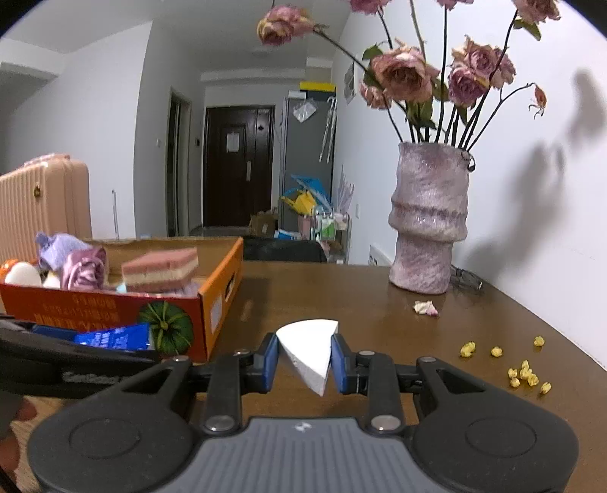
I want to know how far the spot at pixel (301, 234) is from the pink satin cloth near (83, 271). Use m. About 2.60m.
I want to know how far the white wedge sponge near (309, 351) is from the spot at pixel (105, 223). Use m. About 3.13m.
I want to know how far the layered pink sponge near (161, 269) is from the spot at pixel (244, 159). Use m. About 4.61m.
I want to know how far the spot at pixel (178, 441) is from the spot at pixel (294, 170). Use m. About 2.99m.
